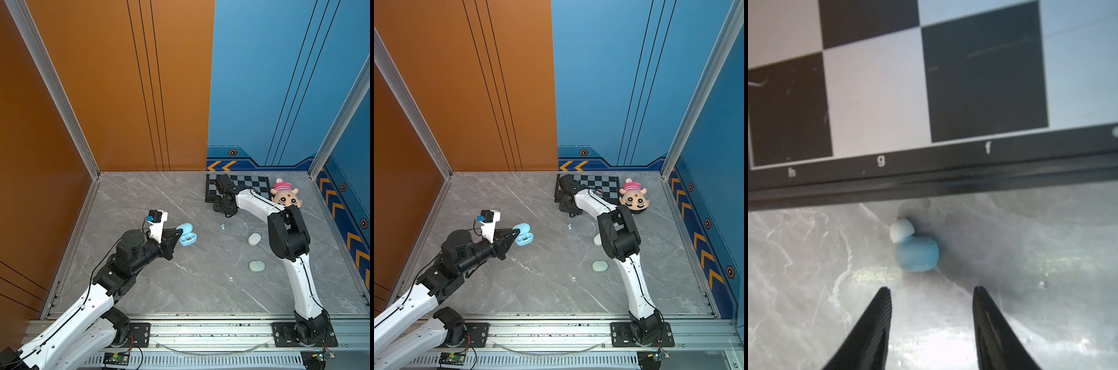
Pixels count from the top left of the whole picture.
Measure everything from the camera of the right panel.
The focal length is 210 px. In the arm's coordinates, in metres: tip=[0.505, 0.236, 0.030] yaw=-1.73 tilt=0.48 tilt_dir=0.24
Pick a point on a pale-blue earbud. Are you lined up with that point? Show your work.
Pale-blue earbud: at (916, 253)
Going straight down, the gripper lands at: (935, 281)
Error right in the picture ≈ -0.007 m
Error up in the picture ≈ 0.018 m
Picture right, in the arm's axes = (cos(yaw), sin(yaw)) = (cos(-1.73), sin(-1.73)) = (-0.159, -0.987)
Picture up, in the arm's axes = (-sin(yaw), cos(yaw)) = (0.987, -0.159)
Move = error right × picture right + error up × picture up = -0.007 × (-0.159, -0.987) + 0.018 × (0.987, -0.159) = (0.019, 0.004) m
New position = tip + move = (0.505, 0.236) + (0.019, 0.004) = (0.524, 0.240) m
Length of the move = √(0.019² + 0.004²) = 0.019 m
Lined up (within 0.02 m)? 0.019 < 0.02, so yes
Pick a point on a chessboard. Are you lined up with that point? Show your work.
Chessboard: at (867, 80)
Going straight down, the gripper lands at: (935, 281)
Error right in the picture ≈ -0.016 m
Error up in the picture ≈ 0.083 m
Picture right, in the arm's axes = (cos(yaw), sin(yaw)) = (cos(-1.73), sin(-1.73)) = (-0.159, -0.987)
Picture up, in the arm's axes = (-sin(yaw), cos(yaw)) = (0.987, -0.159)
Move = error right × picture right + error up × picture up = -0.016 × (-0.159, -0.987) + 0.083 × (0.987, -0.159) = (0.084, 0.003) m
New position = tip + move = (0.505, 0.236) + (0.084, 0.003) = (0.589, 0.239) m
Length of the move = √(0.084² + 0.003²) = 0.084 m
Lined up (within 0.02 m)? 0.084 ≥ 0.02, so no
